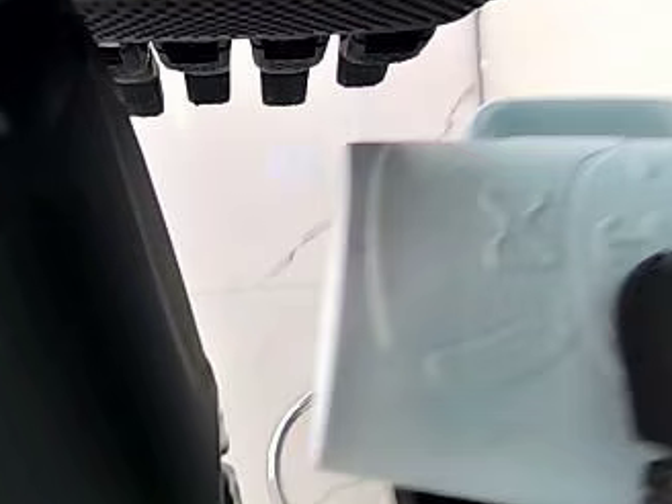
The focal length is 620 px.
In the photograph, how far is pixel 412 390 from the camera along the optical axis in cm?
10.0

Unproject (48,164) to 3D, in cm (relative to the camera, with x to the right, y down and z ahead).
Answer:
(-2.4, -0.7, 4.9)

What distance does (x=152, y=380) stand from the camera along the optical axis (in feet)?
0.202

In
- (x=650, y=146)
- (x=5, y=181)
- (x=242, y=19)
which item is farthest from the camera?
(x=650, y=146)

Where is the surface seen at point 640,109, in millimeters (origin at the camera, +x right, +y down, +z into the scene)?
(63, -31, 144)

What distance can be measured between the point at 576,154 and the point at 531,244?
17mm

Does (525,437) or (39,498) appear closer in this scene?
(39,498)

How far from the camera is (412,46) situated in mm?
113

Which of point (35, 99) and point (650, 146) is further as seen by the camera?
point (650, 146)

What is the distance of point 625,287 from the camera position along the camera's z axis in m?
0.097

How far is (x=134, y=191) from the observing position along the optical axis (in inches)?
2.36

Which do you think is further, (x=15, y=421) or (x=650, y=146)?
(x=650, y=146)

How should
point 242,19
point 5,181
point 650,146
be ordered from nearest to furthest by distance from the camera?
point 5,181 < point 242,19 < point 650,146

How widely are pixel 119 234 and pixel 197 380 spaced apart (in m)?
0.024

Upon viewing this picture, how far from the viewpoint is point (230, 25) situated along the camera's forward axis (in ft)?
0.265

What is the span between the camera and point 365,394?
0.100 metres

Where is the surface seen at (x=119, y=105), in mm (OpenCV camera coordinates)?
(-22, -15, 60)

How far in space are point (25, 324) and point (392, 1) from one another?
0.176 ft

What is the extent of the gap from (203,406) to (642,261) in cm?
6.6

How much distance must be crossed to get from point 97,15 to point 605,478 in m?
0.092

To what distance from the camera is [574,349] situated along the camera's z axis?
0.100m

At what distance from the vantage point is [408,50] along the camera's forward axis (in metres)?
0.114

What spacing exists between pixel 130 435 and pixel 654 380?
66mm
